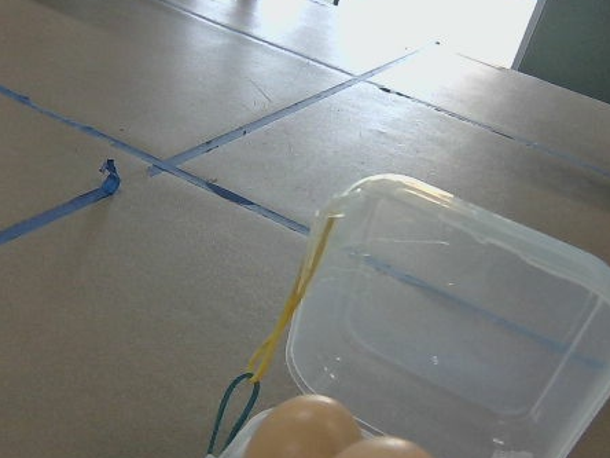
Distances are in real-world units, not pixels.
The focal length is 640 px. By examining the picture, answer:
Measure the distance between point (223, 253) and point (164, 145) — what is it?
0.152 metres

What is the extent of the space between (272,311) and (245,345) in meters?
0.036

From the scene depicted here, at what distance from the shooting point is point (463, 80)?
3.128 ft

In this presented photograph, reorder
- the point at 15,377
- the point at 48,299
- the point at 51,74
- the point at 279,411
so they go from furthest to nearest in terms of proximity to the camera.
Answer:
the point at 51,74 > the point at 48,299 > the point at 15,377 > the point at 279,411

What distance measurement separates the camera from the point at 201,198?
1.476 feet

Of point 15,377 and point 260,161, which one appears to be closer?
point 15,377

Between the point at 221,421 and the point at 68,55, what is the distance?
0.471 m

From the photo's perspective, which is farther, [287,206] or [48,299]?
[287,206]

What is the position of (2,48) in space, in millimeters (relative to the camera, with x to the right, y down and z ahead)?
(-281, -167, 605)

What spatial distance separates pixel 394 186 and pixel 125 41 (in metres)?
0.590

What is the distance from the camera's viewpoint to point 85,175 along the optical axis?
44.0 centimetres

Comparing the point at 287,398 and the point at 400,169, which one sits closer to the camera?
the point at 287,398

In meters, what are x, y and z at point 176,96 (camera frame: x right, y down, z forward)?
(-0.120, -0.124, 0.606)

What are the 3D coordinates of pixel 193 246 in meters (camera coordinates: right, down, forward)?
(-0.069, 0.011, 0.397)

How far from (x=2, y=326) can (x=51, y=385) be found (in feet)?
0.147

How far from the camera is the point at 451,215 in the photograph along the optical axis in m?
0.192

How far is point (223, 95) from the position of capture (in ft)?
2.101

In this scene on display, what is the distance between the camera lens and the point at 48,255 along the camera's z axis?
0.356 m

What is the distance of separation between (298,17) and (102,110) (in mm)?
584

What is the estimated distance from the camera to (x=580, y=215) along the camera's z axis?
1.977 ft

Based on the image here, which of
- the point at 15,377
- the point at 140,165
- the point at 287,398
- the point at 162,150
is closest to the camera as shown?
the point at 15,377

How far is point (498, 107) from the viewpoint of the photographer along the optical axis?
0.869m

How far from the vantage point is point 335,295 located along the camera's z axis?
0.232 m
